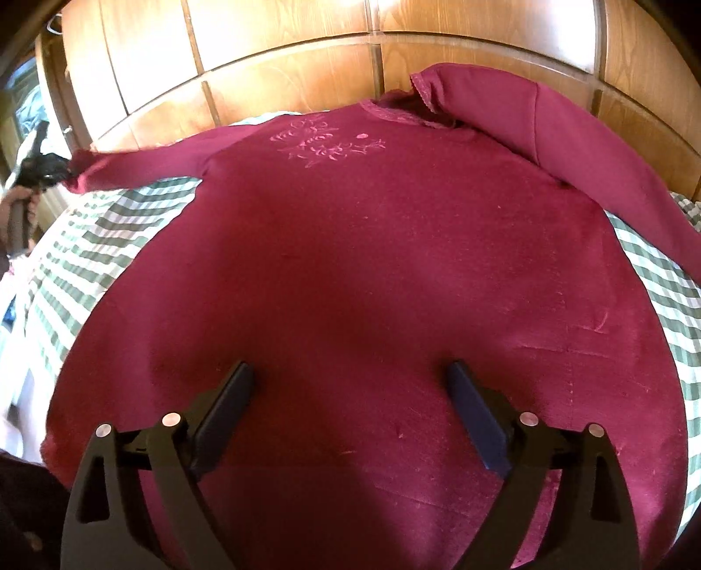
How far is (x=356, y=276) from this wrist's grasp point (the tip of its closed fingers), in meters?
0.043

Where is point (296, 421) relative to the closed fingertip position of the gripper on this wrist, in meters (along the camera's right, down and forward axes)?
(-0.022, 0.014, -0.035)

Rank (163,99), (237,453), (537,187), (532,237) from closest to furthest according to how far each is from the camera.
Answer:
(237,453)
(532,237)
(537,187)
(163,99)

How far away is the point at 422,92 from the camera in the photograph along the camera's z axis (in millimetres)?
207

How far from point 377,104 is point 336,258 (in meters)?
0.247

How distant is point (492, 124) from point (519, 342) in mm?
193

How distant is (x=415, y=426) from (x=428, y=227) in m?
0.104

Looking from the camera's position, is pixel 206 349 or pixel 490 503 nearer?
pixel 490 503

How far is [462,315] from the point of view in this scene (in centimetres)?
11.4

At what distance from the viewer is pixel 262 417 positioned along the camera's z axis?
0.096m

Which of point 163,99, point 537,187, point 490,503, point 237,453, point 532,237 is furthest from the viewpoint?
point 163,99

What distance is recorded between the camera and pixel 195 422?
6.6 cm

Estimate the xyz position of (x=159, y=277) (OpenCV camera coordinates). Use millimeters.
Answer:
(-129, -9, 149)

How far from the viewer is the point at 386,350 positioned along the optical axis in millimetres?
109

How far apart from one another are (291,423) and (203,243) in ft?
0.432

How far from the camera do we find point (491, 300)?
0.115 metres

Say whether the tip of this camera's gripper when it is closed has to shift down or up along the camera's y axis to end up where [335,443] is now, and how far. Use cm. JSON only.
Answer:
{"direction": "down", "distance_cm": 1.9}

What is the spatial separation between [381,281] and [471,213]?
75 mm

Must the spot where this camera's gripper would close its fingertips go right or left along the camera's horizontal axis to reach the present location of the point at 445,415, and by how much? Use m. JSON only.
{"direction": "right", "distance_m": 0.035}

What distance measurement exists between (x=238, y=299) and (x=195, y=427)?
0.253 ft

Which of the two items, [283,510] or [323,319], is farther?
[323,319]

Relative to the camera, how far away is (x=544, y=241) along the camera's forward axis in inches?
5.14

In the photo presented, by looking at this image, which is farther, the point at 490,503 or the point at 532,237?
the point at 532,237

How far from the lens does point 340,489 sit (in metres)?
0.078

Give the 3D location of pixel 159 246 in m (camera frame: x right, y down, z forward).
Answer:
(-0.149, -0.035, 0.170)

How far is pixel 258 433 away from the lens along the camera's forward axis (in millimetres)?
92

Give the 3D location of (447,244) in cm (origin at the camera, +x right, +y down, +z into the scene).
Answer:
(5.2, -2.5, 13.7)
